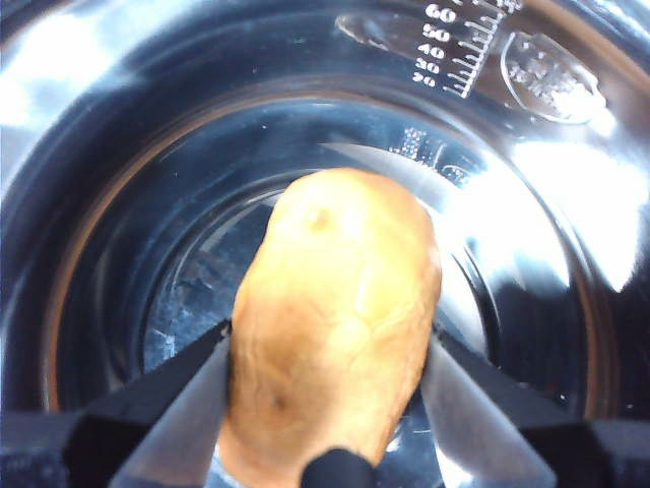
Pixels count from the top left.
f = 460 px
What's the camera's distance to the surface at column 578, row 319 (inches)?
~5.5 inches

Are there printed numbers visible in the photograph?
Yes, printed numbers are visible beside a scale of short lines.

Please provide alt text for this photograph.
A robotic gripper is positioned around an oval, orange-brown item inside a shiny, round metal vessel.

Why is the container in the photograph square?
The container is not square; it is round.

